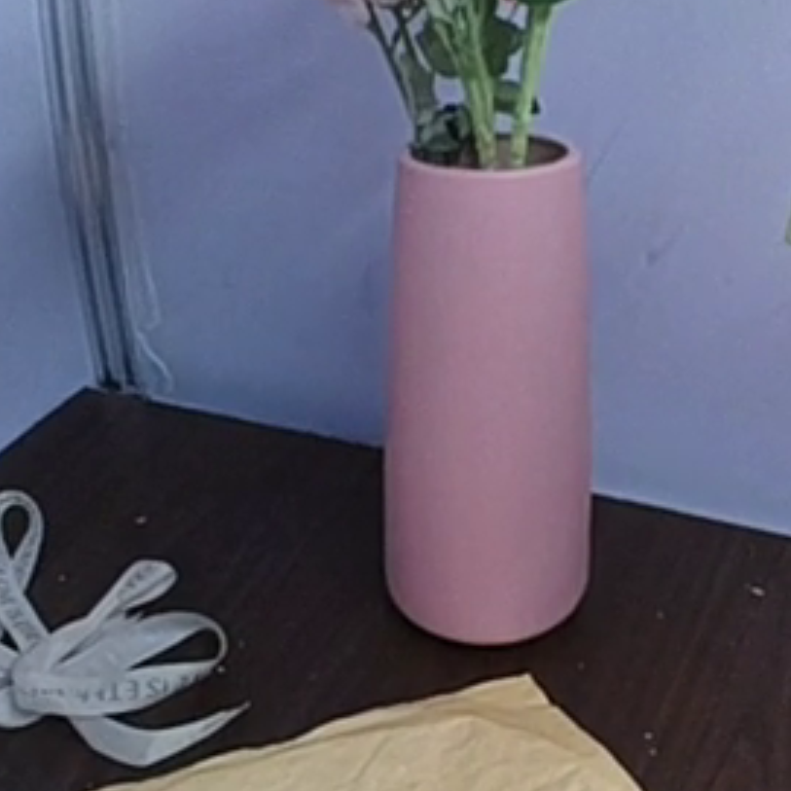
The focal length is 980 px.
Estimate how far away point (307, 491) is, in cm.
68.6
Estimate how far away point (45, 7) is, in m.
0.645
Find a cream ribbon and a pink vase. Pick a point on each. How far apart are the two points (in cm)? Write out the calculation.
Cream ribbon: pixel (71, 672), depth ≈ 50.4 cm
Pink vase: pixel (488, 366), depth ≈ 46.4 cm
Difference in the image plane ≈ 28.7 cm
Depth difference = 50.4 − 46.4 = 4.0 cm
Total distance = √(difference in the image plane² + depth difference²) = √(28.7² + 4.0²) = 29.0 cm
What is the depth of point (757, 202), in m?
0.617
